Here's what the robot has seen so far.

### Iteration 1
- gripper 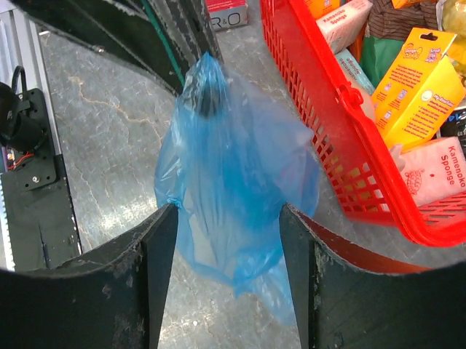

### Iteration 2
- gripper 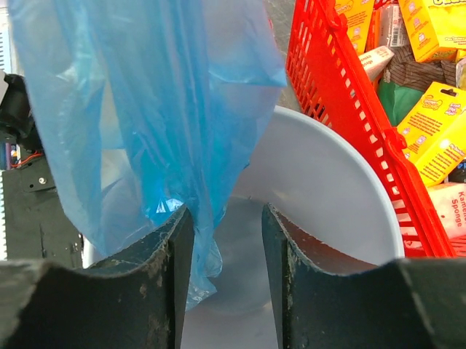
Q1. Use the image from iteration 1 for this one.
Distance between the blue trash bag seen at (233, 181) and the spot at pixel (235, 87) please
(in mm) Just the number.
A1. 41

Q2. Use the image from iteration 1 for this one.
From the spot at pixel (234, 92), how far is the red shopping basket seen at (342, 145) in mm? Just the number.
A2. 272

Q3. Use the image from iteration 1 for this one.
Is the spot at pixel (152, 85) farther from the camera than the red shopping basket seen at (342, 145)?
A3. Yes.

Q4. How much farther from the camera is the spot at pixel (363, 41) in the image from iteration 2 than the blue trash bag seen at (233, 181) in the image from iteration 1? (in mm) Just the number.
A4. 327

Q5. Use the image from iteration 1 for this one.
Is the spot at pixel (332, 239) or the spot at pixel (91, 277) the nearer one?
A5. spot at pixel (91, 277)

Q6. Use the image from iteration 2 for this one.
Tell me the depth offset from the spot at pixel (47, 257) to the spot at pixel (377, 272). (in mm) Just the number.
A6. -418

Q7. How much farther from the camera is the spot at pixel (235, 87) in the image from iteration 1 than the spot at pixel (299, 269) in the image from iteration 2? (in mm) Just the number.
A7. 39

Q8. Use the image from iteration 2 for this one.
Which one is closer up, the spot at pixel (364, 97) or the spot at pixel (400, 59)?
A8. spot at pixel (364, 97)

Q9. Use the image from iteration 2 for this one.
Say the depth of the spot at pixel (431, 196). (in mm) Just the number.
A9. 388

